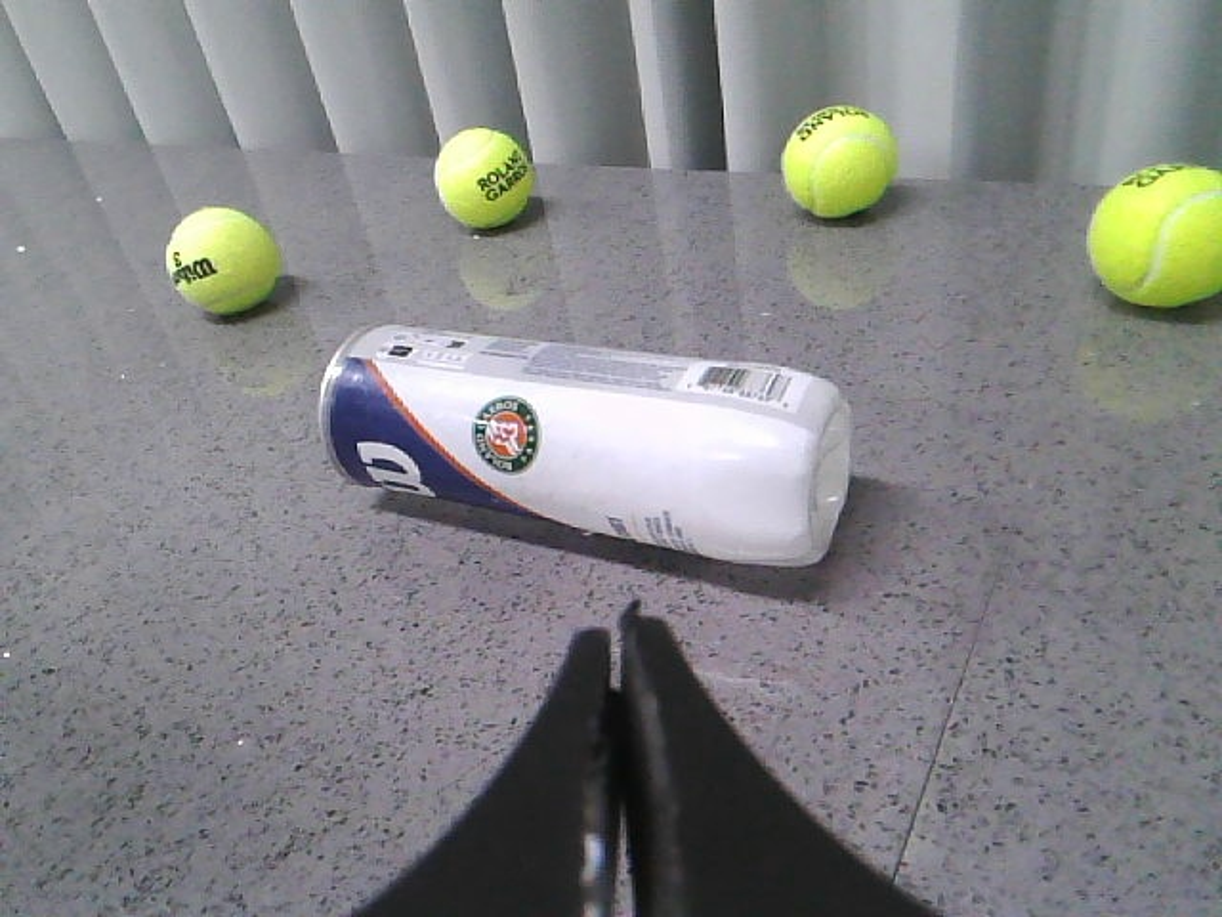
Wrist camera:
Sliding the camera sideways to centre the Wilson tennis ball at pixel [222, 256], which way should it move, right or left? left
A vertical line starts at the photo's centre and slides sideways. To cross the Wilson tennis ball before reaching a side edge, which way should it slide, left or right? left
